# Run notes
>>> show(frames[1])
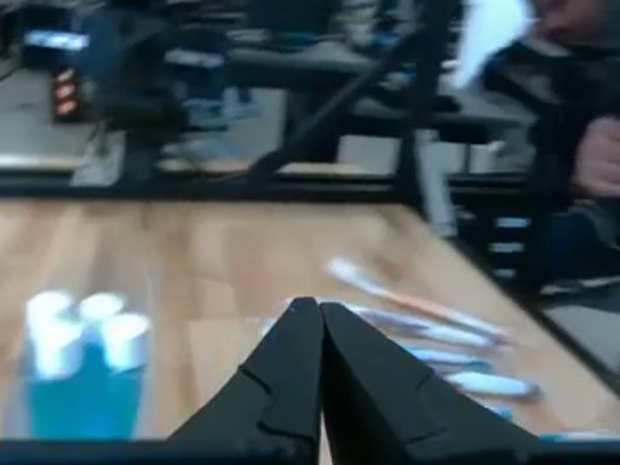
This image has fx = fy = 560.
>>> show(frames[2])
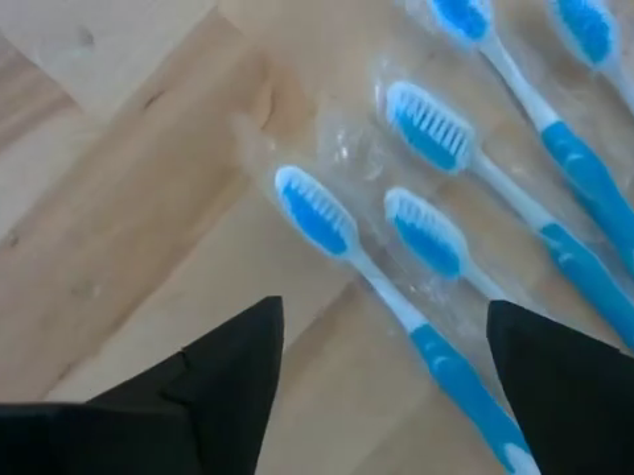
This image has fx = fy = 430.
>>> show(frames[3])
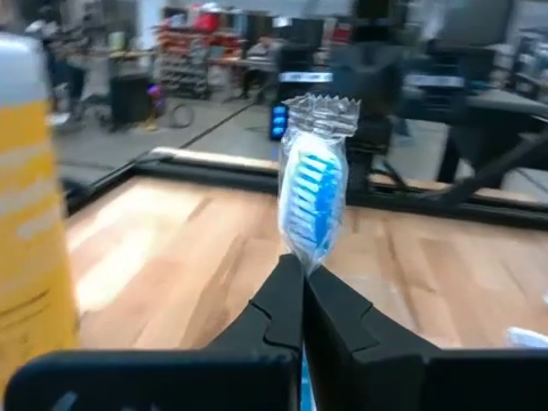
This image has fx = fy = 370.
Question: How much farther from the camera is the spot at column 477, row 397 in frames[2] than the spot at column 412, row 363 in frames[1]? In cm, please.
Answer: 9.6 centimetres

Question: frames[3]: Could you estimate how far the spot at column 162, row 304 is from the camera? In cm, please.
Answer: Approx. 35.4 centimetres

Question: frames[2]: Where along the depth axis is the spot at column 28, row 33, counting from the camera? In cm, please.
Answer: Approx. 16.2 centimetres

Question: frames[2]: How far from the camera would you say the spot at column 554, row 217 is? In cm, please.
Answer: Approx. 17.1 centimetres

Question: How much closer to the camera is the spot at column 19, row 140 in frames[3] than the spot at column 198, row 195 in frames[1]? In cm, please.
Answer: 57.4 centimetres

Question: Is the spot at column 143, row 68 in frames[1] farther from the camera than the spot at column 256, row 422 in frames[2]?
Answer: Yes

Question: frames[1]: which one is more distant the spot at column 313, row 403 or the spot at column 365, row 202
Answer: The spot at column 365, row 202

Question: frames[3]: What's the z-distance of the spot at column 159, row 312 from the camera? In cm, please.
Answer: Approx. 34.2 centimetres

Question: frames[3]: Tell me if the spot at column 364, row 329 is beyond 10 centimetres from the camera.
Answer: No

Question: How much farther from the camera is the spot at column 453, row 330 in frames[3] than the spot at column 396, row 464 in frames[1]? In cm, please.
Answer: 29.5 centimetres

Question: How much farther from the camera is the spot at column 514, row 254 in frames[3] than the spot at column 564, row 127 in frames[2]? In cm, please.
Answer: 34.3 centimetres

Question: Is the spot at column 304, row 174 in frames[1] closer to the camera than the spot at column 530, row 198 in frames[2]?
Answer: No

